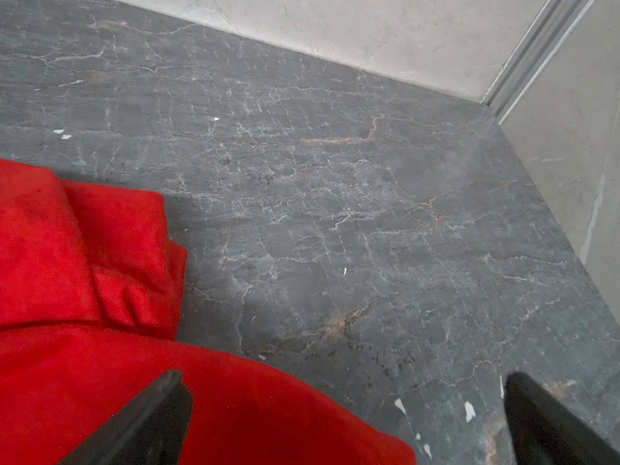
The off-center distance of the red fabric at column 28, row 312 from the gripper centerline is 11.0 cm to the left.
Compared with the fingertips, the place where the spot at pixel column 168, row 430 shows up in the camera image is lower.
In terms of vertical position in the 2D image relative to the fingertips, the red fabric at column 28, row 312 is further up.
